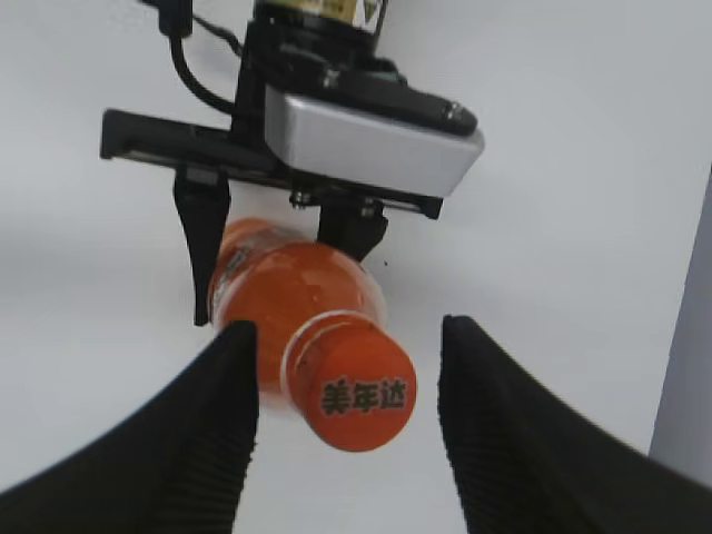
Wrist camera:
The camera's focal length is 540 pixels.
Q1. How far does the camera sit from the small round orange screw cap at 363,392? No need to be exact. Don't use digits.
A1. fourteen centimetres

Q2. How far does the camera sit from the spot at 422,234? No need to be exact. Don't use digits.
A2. forty centimetres

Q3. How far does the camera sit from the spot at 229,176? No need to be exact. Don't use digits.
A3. twenty-six centimetres

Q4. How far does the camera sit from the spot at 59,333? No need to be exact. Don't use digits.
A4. thirty-three centimetres

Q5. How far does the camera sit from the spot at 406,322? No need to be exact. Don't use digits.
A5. forty centimetres

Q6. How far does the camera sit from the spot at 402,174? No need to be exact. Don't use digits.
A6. nineteen centimetres

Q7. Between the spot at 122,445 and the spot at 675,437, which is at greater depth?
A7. the spot at 675,437

